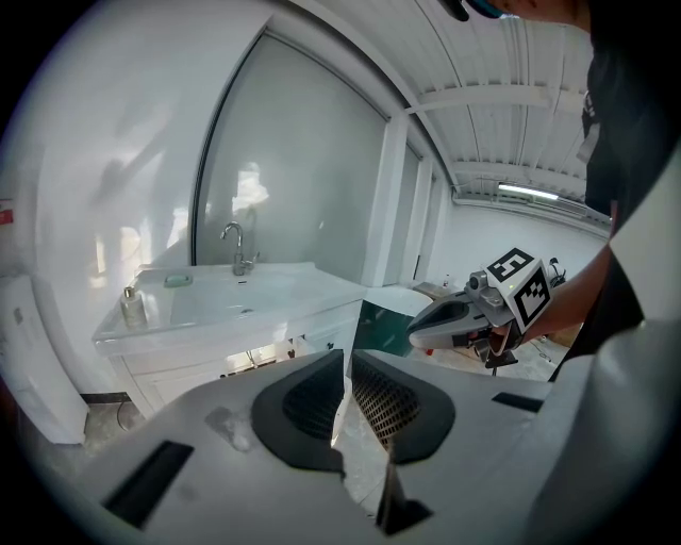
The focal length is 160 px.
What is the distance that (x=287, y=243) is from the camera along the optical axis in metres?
1.065

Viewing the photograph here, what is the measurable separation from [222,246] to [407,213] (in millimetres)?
2354

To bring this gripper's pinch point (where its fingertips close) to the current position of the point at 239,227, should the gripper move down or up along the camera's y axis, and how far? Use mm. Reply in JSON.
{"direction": "up", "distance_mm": 257}

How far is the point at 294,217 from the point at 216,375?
97.7 cm

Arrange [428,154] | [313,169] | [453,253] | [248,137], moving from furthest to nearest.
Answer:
[453,253], [428,154], [313,169], [248,137]

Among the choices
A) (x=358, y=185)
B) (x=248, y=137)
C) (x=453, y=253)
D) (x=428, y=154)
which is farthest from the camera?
(x=453, y=253)

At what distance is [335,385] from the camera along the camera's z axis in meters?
0.089

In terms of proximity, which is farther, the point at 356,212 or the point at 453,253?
the point at 453,253

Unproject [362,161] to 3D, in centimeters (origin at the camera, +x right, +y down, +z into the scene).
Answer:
(18.9, -107.8, 137.1)

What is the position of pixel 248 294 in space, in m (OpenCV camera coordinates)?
(-0.371, 0.087, 0.577)

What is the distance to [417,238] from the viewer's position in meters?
2.408

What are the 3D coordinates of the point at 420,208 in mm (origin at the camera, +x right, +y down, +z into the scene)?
(1249, -1031, 2328)

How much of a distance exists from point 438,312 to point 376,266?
1.531 metres

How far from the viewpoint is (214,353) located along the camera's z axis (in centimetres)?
35.2

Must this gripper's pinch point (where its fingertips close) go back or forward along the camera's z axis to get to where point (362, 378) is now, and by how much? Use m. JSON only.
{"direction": "back", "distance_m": 0.021}

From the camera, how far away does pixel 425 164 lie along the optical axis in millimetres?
2190

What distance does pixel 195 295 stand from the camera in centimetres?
46.7

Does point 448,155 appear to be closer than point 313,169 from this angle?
No

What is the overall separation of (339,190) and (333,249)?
0.518m

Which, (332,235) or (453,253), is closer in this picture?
(332,235)

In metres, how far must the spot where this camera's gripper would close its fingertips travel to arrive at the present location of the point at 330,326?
0.591

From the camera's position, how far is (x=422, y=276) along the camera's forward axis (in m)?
3.103

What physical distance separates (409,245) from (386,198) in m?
1.129

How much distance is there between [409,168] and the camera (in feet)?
6.667

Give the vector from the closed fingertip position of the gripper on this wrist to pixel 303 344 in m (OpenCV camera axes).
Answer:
(-0.155, 0.219, 0.458)

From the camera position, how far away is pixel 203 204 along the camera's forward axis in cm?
64.4

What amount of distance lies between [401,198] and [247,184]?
1937mm
